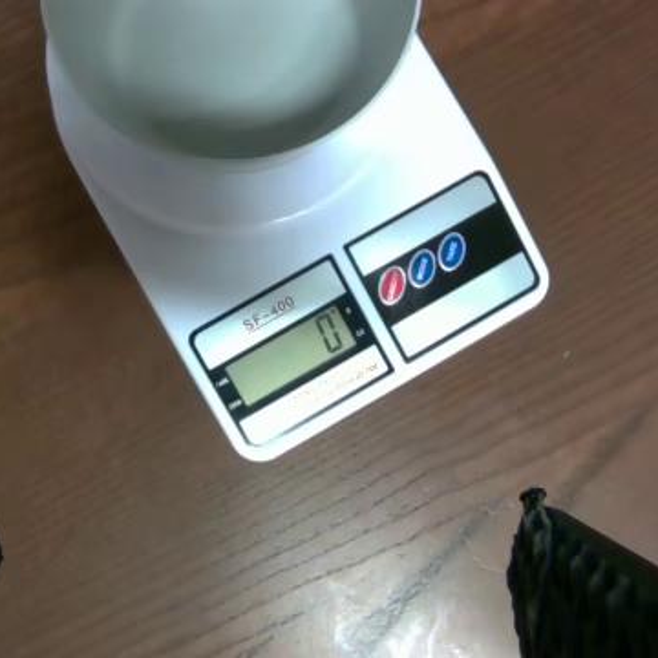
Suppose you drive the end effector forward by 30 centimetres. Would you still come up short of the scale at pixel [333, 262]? no
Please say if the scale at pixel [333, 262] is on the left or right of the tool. right
